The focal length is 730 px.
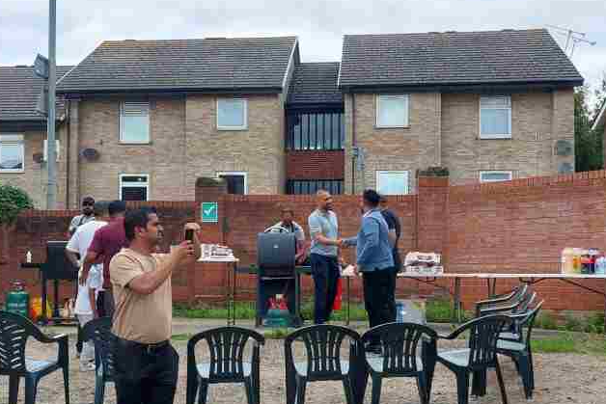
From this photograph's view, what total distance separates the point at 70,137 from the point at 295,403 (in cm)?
2138

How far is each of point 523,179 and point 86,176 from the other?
57.5 ft

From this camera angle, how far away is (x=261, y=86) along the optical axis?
980 inches

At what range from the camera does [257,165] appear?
24898mm

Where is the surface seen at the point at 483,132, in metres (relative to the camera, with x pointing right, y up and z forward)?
(6.04, 2.30, 24.63)

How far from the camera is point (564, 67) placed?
24694 millimetres

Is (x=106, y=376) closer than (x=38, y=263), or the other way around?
(x=106, y=376)

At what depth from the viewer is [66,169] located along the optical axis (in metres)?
25.2

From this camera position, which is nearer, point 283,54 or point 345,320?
point 345,320

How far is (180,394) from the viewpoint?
6876 mm

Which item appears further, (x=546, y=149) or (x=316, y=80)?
(x=316, y=80)

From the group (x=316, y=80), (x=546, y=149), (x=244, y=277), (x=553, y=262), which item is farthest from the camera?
(x=316, y=80)

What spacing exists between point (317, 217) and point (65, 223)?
7300 mm

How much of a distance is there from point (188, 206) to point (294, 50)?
16.4 metres

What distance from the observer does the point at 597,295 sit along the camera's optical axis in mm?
10819

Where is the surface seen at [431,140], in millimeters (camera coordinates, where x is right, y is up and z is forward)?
(4280, 2036, 24479)

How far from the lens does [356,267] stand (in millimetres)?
8281

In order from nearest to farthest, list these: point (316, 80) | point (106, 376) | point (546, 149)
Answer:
1. point (106, 376)
2. point (546, 149)
3. point (316, 80)

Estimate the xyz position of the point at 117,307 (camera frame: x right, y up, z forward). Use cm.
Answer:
(-105, -59, 405)

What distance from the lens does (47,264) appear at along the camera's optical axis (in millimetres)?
12612

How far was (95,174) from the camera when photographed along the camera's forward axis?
25.4 metres

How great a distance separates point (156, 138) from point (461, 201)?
48.2ft

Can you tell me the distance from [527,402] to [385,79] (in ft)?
64.2
